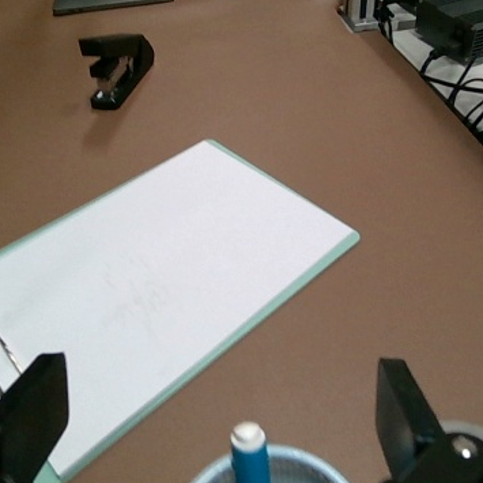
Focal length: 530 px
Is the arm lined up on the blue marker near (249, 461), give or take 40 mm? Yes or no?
No

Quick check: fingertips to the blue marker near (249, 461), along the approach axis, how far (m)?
0.05 m more.

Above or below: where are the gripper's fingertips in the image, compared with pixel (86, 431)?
In the image, the gripper's fingertips are above pixel (86, 431).

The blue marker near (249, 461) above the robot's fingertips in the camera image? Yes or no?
No.

